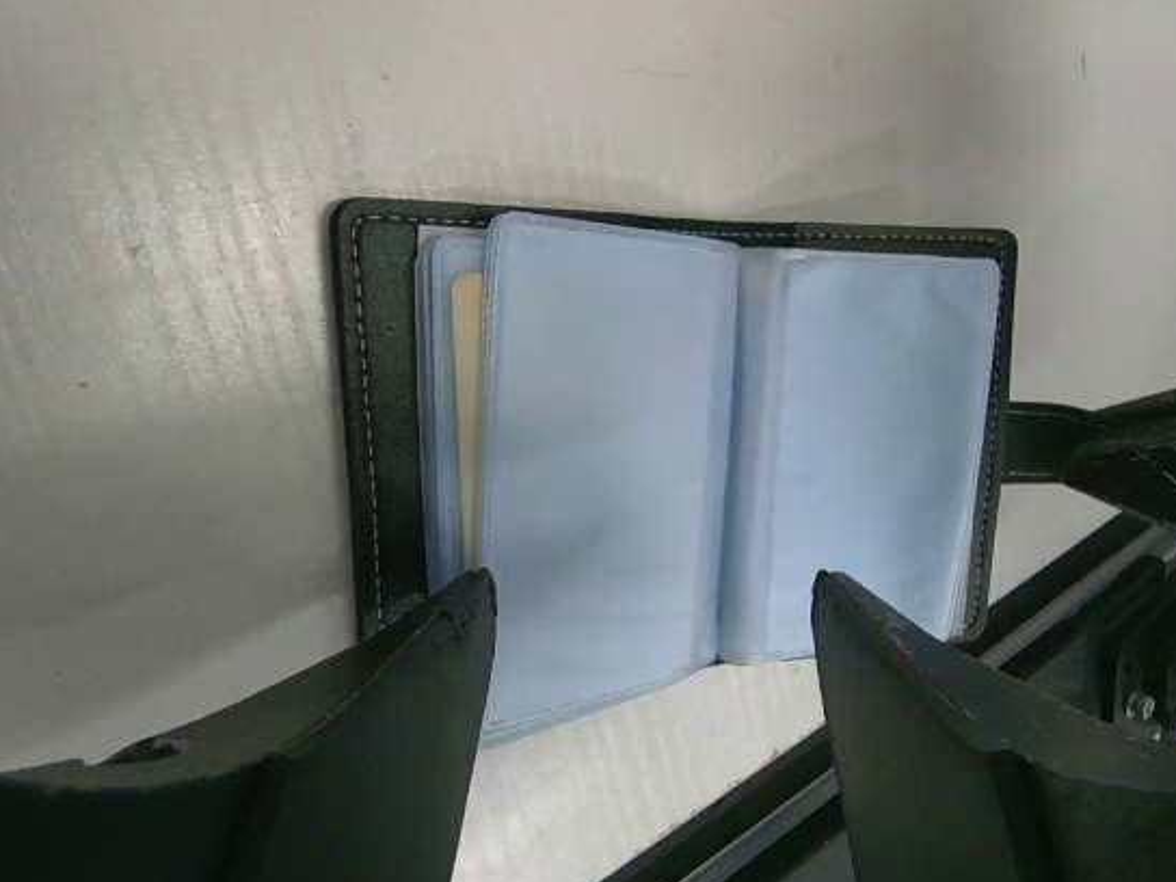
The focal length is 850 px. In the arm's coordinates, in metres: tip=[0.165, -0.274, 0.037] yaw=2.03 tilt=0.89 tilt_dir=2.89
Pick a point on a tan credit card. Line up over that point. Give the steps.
Tan credit card: pixel (465, 303)
Where the gripper would land: (589, 561)
Offset right in the image ≈ -0.023 m
Offset up in the image ≈ 0.049 m
Image right, in the arm's axes = (cos(yaw), sin(yaw)) = (cos(2.03), sin(2.03)) = (-0.443, 0.896)
Image up, in the arm's axes = (-sin(yaw), cos(yaw)) = (-0.896, -0.443)
Move = offset right × image right + offset up × image up = -0.023 × (-0.443, 0.896) + 0.049 × (-0.896, -0.443) = (-0.034, -0.042) m
Goal = tip + move = (0.165, -0.274) + (-0.034, -0.042) = (0.131, -0.316) m
Distance to move = √((-0.034)² + (-0.042)²) = 0.054 m
Lined up before the move (within 0.02 m)? 0.054 ≥ 0.02, so no
